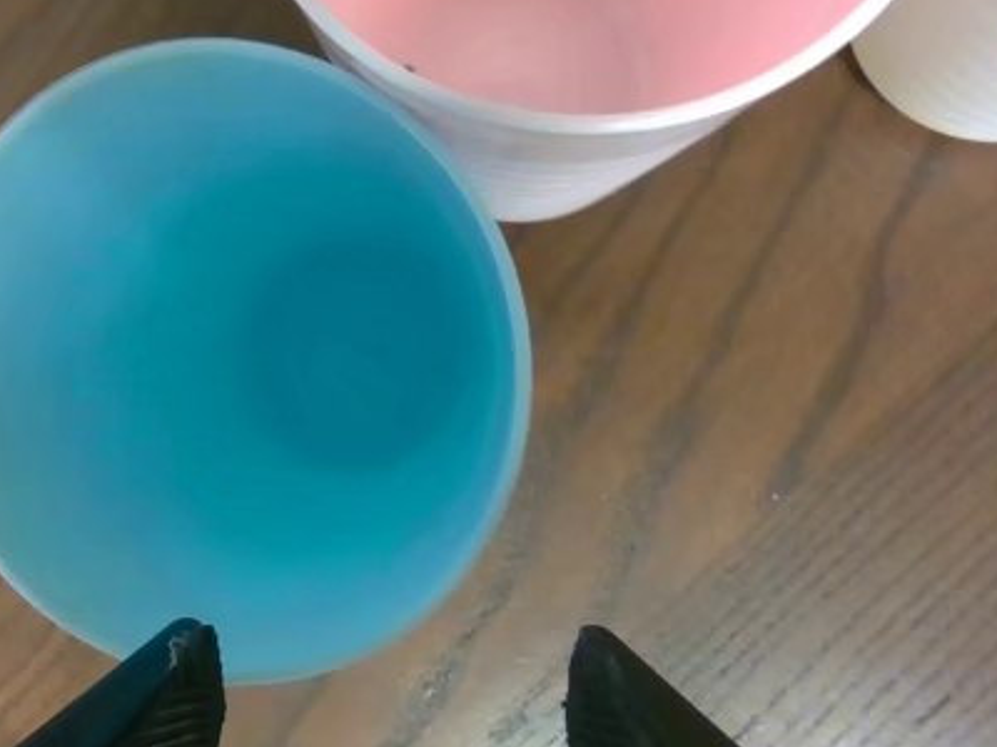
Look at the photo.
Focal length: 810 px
**Question:** Suppose the pink cup at (572, 61) gets towed away from the blue cup at (245, 402). Which side of the pink cup at (572, 61) is at the back, left or right?
**Answer:** left

**Question:** Suppose this photo were printed on window glass so it reads correctly from indoors. Seen from outdoors, is the blue cup at (245, 402) to the right or left of the pink cup at (572, 61)?
**Answer:** right

